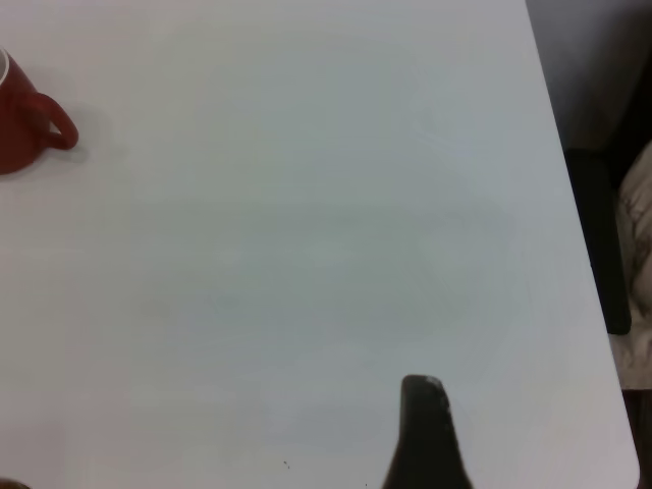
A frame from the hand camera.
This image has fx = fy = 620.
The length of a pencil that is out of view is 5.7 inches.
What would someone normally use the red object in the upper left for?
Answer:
Drinking hot beverages
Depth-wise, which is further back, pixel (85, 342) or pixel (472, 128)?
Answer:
Depth comparison of pixel (85, 342) and pixel (472, 128): the farther is pixel (472, 128).
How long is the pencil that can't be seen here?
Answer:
The pencil is 5.7 inches long.
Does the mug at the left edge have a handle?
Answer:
Yes, the mug has a handle on its side.
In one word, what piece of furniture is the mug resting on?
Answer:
Table
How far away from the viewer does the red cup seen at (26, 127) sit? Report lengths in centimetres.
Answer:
In this image, the depth of the red cup seen at (26, 127) is roughly 53.5cm.
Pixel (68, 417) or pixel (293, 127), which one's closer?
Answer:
Looking at pixel (293, 127) and pixel (68, 417), what sits nearer the lens is pixel (68, 417).
